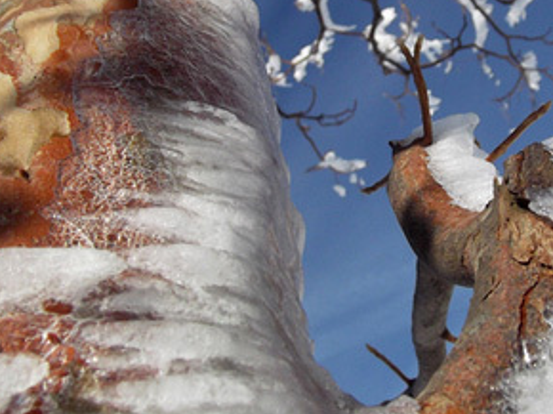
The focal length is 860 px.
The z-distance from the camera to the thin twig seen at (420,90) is 54 cm.
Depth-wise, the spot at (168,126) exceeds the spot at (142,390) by 8 cm.
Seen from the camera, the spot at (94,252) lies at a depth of 35 cm.
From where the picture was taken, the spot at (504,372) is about 34 cm away.
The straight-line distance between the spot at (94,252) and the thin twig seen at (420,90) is 26 cm.
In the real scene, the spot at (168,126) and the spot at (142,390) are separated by 13 cm, point to point.
